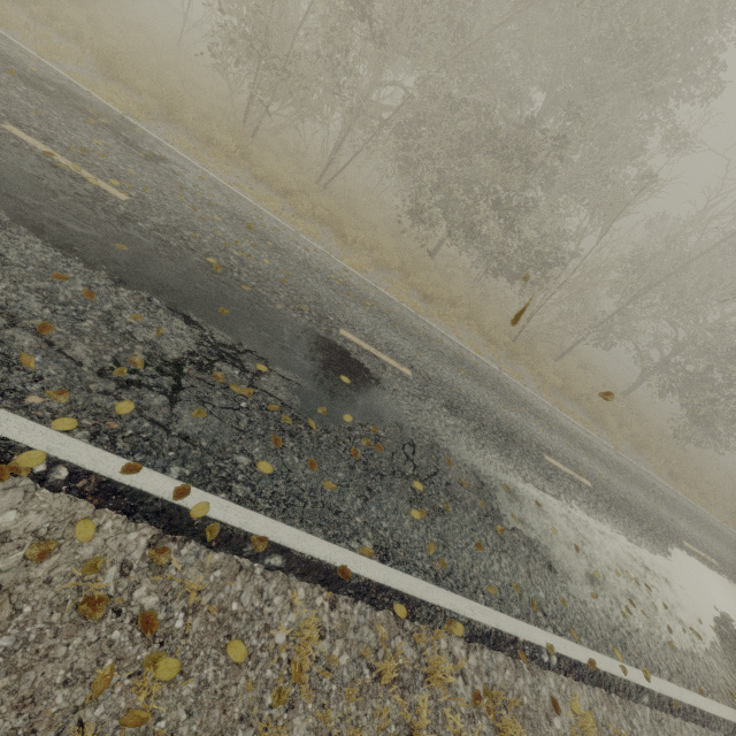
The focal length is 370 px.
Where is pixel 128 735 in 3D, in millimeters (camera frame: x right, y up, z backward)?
(-1261, -1933, -1936)

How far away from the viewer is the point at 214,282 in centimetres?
492

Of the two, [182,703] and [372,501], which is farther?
[372,501]

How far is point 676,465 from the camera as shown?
16.7 meters

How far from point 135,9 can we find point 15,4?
11.0 m

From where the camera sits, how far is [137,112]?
8.21m

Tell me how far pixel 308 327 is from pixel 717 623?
9.24 metres

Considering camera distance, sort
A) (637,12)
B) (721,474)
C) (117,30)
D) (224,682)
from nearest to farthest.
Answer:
(224,682)
(637,12)
(117,30)
(721,474)

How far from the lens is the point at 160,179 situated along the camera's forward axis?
6.15m

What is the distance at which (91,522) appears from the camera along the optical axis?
7.95 ft

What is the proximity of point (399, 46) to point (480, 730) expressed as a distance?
52.3 feet

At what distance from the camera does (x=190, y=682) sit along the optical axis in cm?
222

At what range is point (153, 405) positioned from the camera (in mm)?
3168

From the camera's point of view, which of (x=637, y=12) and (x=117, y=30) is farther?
(x=117, y=30)

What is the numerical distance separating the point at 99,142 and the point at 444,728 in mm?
8510

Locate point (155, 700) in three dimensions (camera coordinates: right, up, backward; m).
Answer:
(-1.20, -1.88, -2.08)

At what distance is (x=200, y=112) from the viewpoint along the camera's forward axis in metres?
11.2

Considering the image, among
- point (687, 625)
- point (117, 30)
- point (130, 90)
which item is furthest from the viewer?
point (117, 30)

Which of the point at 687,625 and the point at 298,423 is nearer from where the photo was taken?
the point at 298,423

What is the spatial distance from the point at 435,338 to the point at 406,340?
1604 millimetres

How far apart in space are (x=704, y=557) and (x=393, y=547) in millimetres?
10250

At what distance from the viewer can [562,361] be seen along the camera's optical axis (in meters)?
18.5

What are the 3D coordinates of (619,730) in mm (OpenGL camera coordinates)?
(2581, -3726, -3779)
